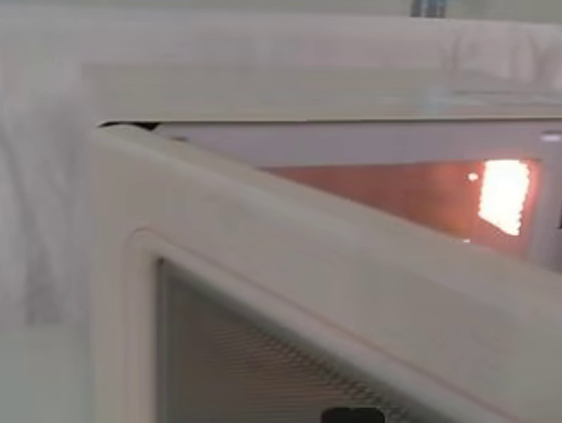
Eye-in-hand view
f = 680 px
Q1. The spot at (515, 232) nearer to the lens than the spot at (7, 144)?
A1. yes

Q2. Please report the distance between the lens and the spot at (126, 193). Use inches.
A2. Roughly 13.4 inches.

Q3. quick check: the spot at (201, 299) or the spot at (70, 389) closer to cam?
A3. The nearer one is the spot at (201, 299).

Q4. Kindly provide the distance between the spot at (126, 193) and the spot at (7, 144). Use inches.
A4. About 15.5 inches apart.

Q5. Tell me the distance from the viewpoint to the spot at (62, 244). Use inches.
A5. The camera is 28.6 inches from the spot at (62, 244).

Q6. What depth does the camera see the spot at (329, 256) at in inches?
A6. About 9.4 inches from the camera.

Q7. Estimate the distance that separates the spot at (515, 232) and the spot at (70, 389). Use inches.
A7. Just about 15.0 inches.

